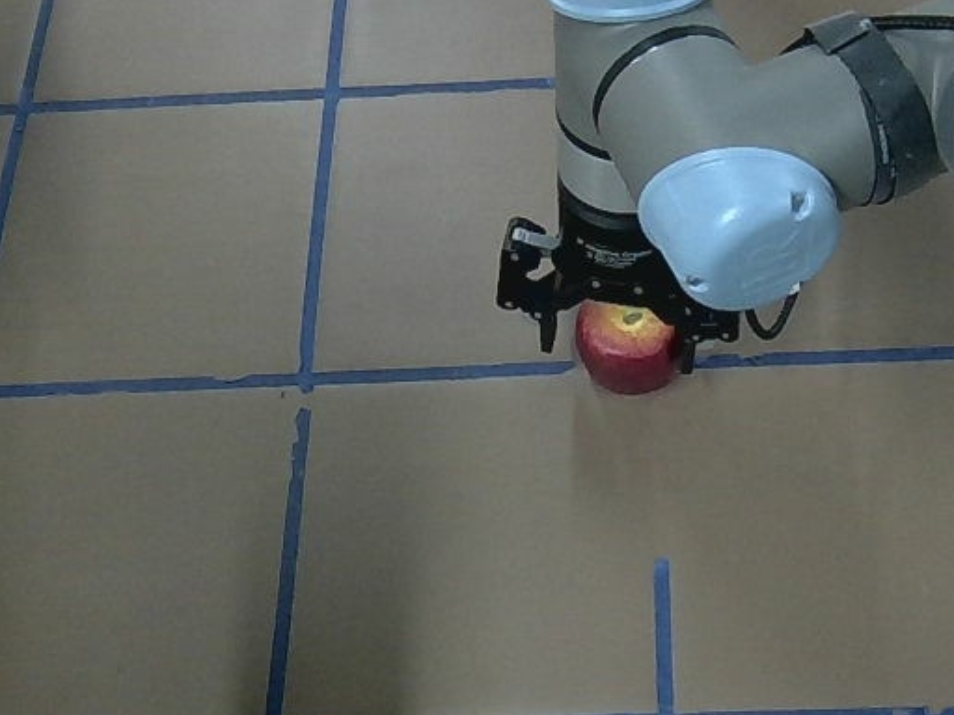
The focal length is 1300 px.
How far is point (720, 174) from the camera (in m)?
0.532
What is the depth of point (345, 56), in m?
1.004
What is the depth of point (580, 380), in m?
0.879
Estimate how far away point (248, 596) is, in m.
0.833
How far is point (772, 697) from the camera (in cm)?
79.1
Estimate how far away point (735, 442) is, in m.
0.860
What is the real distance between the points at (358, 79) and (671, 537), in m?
0.439
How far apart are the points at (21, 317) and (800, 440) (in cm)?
55.7
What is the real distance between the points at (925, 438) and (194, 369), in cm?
50.0
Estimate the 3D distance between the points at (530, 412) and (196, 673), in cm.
26.7
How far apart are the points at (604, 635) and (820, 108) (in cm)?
38.8
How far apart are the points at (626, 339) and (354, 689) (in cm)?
27.5
